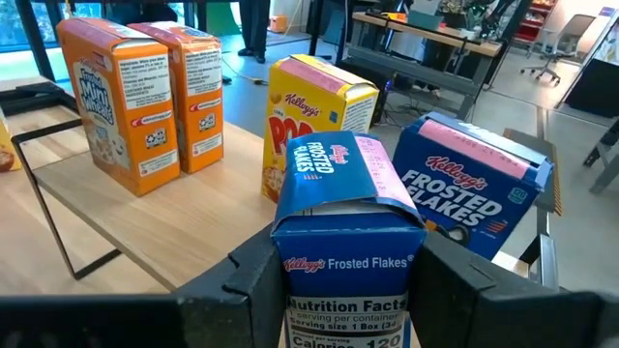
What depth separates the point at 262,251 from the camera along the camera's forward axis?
0.077m

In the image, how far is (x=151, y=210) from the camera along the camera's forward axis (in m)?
0.257

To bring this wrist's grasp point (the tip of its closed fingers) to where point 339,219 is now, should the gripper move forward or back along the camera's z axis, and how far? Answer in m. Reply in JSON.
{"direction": "back", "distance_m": 0.025}

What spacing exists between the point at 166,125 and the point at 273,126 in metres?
0.087

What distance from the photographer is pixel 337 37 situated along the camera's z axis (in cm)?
403.1

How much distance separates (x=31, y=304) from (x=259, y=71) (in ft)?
12.337

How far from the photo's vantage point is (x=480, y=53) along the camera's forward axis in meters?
2.490

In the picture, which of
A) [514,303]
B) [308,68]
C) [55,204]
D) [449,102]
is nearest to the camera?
[514,303]

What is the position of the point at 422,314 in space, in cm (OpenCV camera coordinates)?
(2.8, 3.6, 8.1)

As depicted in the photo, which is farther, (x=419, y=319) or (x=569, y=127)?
(x=569, y=127)

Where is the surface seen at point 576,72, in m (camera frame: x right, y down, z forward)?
(3.999, -1.550, 4.746)

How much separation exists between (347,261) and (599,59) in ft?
16.452

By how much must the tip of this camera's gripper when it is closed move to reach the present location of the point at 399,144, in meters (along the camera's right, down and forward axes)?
(0.038, -0.036, 0.073)

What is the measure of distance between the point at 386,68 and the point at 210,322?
299.8 cm

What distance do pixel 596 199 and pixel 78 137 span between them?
3.260m

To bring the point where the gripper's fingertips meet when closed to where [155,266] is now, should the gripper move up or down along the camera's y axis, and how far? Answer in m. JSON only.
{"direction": "down", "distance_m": 0.045}

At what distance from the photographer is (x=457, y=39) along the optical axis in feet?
7.707

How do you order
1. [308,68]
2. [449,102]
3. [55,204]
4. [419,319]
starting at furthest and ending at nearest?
1. [449,102]
2. [55,204]
3. [308,68]
4. [419,319]

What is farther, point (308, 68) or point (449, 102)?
point (449, 102)

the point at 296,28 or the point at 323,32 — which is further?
the point at 296,28

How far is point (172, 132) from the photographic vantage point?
0.860 feet

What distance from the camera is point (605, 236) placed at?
6.784 ft

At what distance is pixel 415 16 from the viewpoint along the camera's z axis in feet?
8.416

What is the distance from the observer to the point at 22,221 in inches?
15.81

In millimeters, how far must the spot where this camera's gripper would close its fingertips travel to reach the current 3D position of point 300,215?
28

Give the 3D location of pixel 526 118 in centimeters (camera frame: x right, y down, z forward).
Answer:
(256.1, -67.8, 376.9)

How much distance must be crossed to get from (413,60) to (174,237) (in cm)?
309.8
